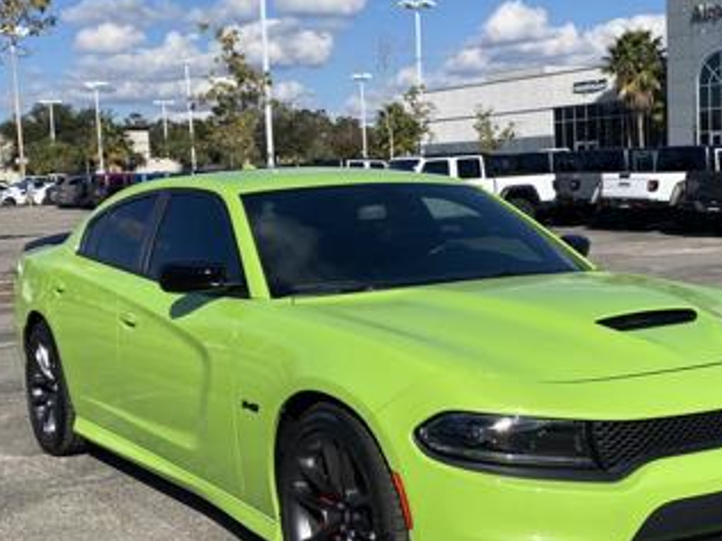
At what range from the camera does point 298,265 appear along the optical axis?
14.8ft

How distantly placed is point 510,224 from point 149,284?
162 cm

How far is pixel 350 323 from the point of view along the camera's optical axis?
3.87m

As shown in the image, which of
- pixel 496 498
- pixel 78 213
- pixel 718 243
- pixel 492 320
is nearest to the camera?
pixel 496 498

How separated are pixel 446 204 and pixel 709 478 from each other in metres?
2.17

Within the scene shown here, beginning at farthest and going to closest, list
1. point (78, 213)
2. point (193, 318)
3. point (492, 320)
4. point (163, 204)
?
1. point (78, 213)
2. point (163, 204)
3. point (193, 318)
4. point (492, 320)

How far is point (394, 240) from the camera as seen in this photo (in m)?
4.72

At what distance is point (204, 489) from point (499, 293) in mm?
1433

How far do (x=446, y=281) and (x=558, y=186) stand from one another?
23.3 m

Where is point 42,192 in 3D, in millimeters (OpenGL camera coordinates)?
(-17026, 4170, -63820)

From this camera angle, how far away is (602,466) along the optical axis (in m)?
3.21

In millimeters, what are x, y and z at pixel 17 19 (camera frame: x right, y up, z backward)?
(-4710, 3462, -16403)

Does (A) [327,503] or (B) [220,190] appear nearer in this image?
(A) [327,503]

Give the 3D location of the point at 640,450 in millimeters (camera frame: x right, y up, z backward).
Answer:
(795, -514, -3224)

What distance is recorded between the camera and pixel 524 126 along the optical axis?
7648cm

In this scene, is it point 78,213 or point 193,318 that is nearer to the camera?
point 193,318

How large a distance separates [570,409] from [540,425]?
10 cm

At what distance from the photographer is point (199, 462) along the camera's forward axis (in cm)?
460

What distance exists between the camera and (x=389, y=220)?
191 inches

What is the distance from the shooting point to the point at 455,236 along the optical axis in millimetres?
4859

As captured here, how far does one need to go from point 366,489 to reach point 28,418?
169 inches

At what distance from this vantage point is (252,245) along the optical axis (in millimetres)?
4572

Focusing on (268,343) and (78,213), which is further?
(78,213)
